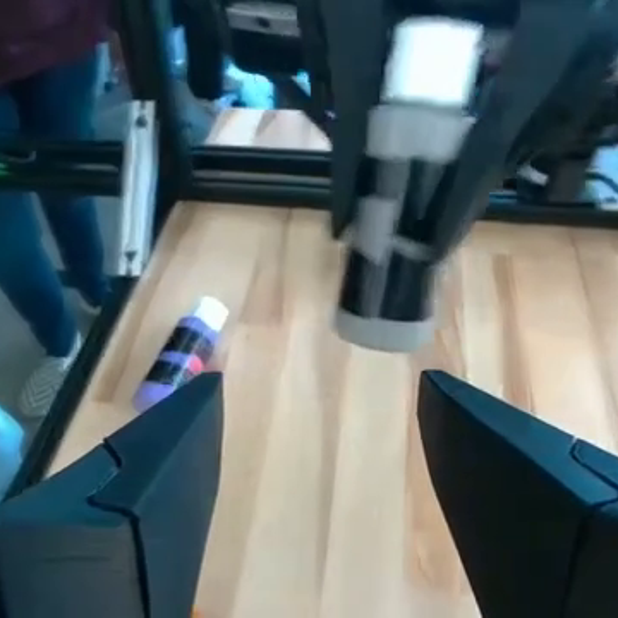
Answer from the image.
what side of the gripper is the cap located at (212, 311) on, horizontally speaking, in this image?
Left.

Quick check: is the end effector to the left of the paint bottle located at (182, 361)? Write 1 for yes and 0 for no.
0

